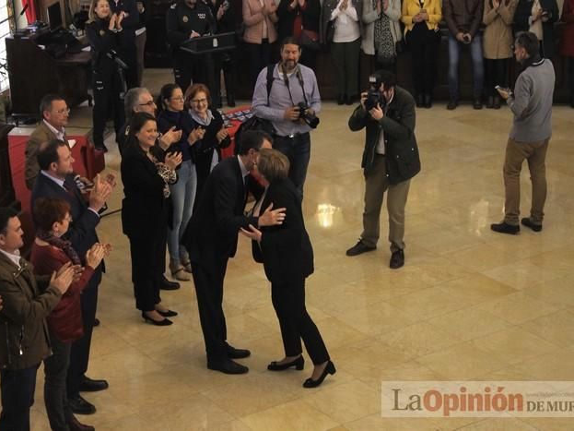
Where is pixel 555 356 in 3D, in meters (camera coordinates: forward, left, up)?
(6.78, -1.65, -0.87)

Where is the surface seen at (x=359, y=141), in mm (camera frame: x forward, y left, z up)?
(11157, -734, 743)

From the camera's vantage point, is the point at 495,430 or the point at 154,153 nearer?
the point at 495,430

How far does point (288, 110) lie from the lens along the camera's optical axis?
26.9 feet

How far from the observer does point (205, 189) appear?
6373 mm

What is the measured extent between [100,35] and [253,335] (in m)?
5.04

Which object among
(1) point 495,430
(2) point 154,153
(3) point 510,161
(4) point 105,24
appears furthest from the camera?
(4) point 105,24

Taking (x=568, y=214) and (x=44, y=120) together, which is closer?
(x=44, y=120)

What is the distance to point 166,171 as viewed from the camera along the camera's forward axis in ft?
23.3

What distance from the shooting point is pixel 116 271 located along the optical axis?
8226mm

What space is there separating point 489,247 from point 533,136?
36.3 inches

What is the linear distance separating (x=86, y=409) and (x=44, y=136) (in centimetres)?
192

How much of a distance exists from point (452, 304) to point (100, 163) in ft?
12.9

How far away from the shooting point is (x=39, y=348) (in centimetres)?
533

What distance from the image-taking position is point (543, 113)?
847 cm

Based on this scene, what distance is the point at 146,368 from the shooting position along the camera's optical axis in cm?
677

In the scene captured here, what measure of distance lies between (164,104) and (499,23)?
224 inches

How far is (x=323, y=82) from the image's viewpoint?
13004 millimetres

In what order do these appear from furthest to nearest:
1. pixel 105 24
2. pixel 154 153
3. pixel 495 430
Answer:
pixel 105 24, pixel 154 153, pixel 495 430

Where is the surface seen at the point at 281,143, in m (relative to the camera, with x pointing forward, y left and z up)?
(8.41, 0.04, 0.55)

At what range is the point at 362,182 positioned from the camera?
9946 mm

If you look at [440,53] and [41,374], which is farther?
[440,53]

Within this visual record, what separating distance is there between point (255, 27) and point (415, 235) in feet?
14.9
